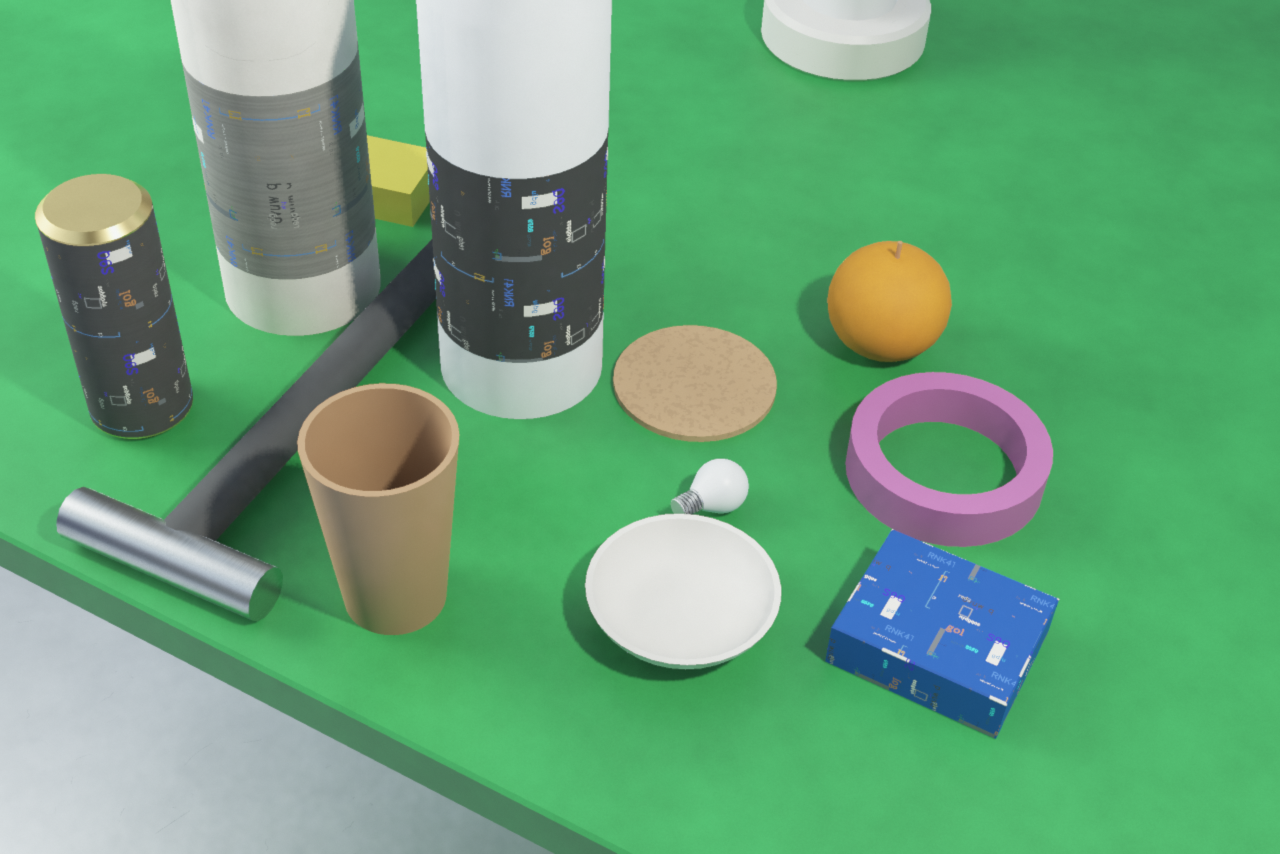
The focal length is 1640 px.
Relative to the camera, the surface at (130, 305) sits at a depth of 30.8 inches.
In this image, the depth of the coaster seen at (694, 383) is roughly 34.8 inches.
Ranking the surface at (1162, 580) and the surface at (374, 526) by depth, the farther comes out as the surface at (1162, 580).
The camera sees the bulb seen at (714, 489) at a depth of 31.6 inches.
From the lens, the hammer seen at (246, 469) is about 31.5 inches away.
